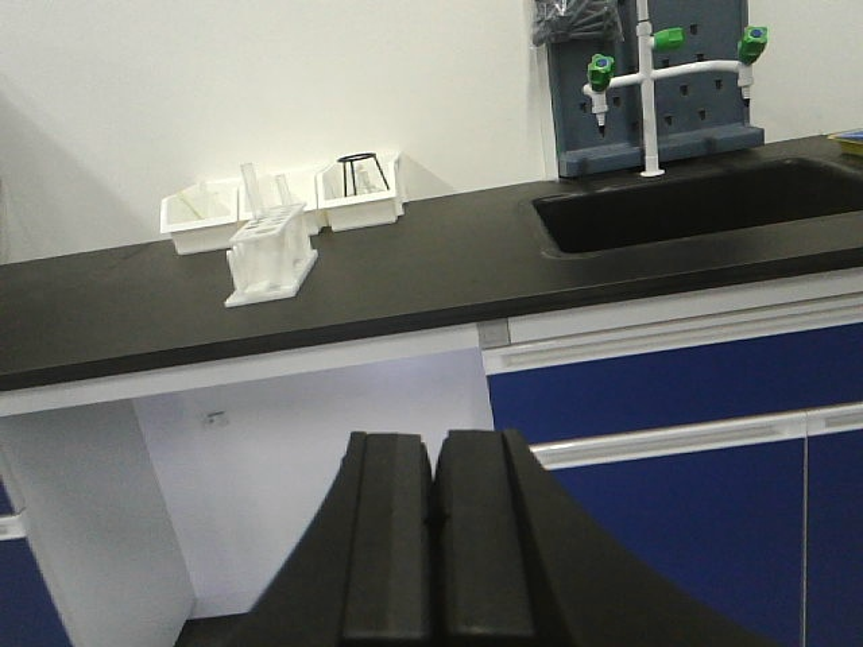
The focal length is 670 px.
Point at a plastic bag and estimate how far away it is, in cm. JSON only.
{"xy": [598, 26], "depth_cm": 131.3}
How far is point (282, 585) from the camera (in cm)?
7.7
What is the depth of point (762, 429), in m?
0.856
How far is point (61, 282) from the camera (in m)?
1.294
